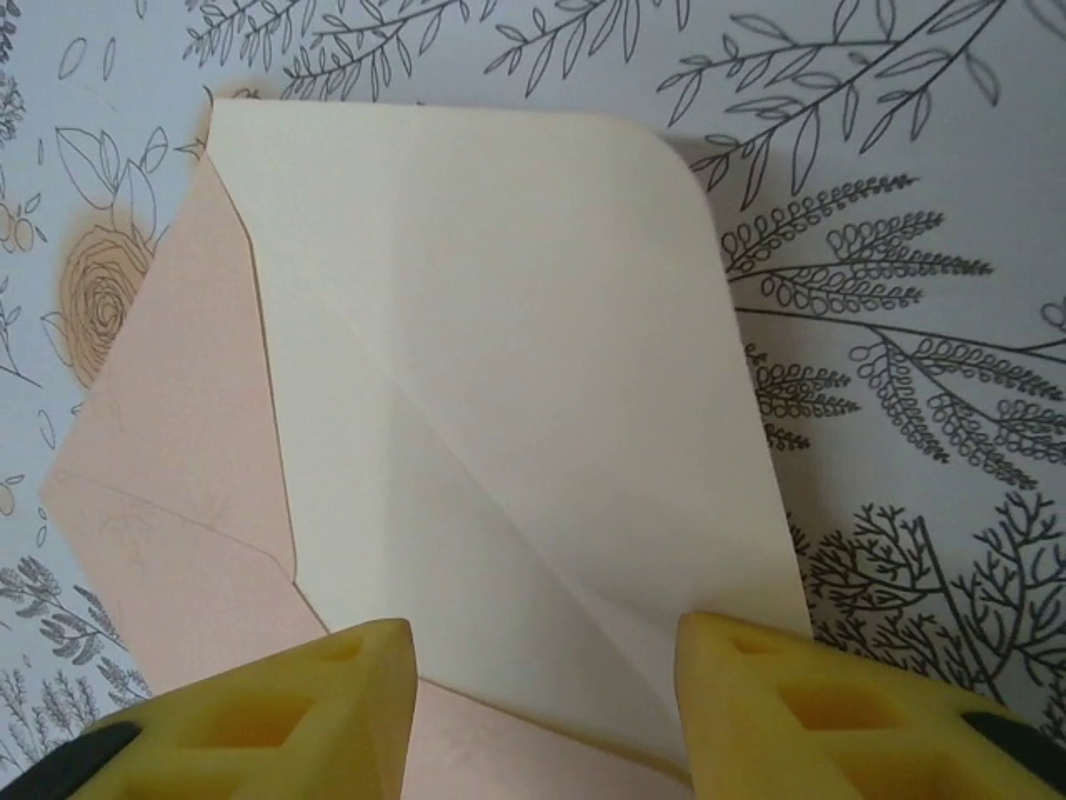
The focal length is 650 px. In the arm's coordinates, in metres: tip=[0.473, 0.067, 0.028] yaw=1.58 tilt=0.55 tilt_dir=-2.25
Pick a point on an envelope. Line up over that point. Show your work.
Envelope: at (423, 379)
Going straight down, the gripper lands at: (580, 611)
Gap right in the image ≈ -0.029 m
Gap up in the image ≈ 0.037 m
Image right, in the arm's axes = (cos(yaw), sin(yaw)) = (cos(1.58), sin(1.58)) = (-0.009, 1.000)
Image up, in the arm's axes = (-sin(yaw), cos(yaw)) = (-1.000, -0.009)
Move = gap right · image right + gap up · image up = -0.029 · (-0.009, 1.000) + 0.037 · (-1.000, -0.009) = (-0.037, -0.029) m
Goal = tip + move = (0.473, 0.067) + (-0.037, -0.029) = (0.436, 0.038) m
Distance to move = √((-0.037)² + (-0.029)²) = 0.047 m
Lined up to begin with (within 0.02 m)? 0.047 ≥ 0.02, so no
